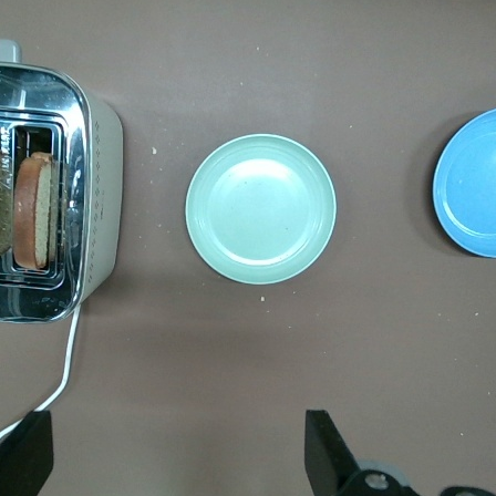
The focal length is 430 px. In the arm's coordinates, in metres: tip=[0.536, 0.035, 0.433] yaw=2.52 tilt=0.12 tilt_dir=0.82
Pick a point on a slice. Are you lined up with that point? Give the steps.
Slice: pixel (32, 190)
Spot straight below the gripper: (204, 238)
Error right in the picture: about -0.141 m
Error up in the picture: about 0.077 m
Picture right, in the arm's axes = (cos(yaw), sin(yaw)) = (cos(2.52), sin(2.52)) = (-0.813, 0.582)
Picture up, in the arm's axes = (-sin(yaw), cos(yaw)) = (-0.582, -0.813)
Move = error right * picture right + error up * picture up = -0.141 * (-0.813, 0.582) + 0.077 * (-0.582, -0.813) = (0.070, -0.145) m
Target = tip + move = (0.536, 0.035) + (0.070, -0.145) = (0.606, -0.110) m
Distance to move = sqrt(0.070^2 + (-0.145)^2) = 0.161 m
Lined up (within 0.02 m)? 0.161 >= 0.02, so no
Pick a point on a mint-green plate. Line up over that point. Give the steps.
Mint-green plate: pixel (261, 202)
Spot straight below the gripper: (204, 238)
Error right in the picture: about 0.078 m
Error up in the picture: about 0.047 m
Picture right, in the arm's axes = (cos(yaw), sin(yaw)) = (cos(2.52), sin(2.52)) = (-0.813, 0.582)
Picture up, in the arm's axes = (-sin(yaw), cos(yaw)) = (-0.582, -0.813)
Move = error right * picture right + error up * picture up = 0.078 * (-0.813, 0.582) + 0.047 * (-0.582, -0.813) = (-0.091, 0.007) m
Target = tip + move = (0.536, 0.035) + (-0.091, 0.007) = (0.445, 0.042) m
Distance to move = sqrt((-0.091)^2 + 0.007^2) = 0.091 m
Lined up already (within 0.02 m)? 0.091 >= 0.02, so no
